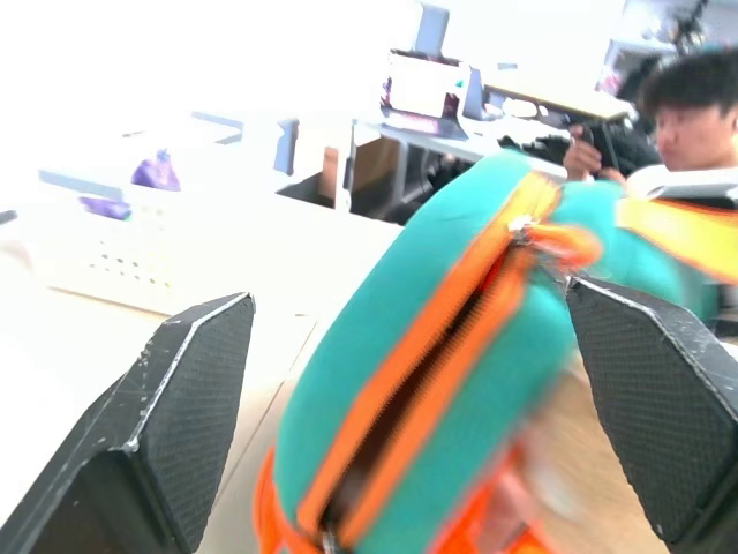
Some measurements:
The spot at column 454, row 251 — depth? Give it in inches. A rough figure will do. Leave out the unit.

5

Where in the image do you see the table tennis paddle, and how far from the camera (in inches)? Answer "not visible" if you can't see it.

not visible

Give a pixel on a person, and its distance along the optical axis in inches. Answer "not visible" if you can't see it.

column 693, row 103, 34 inches

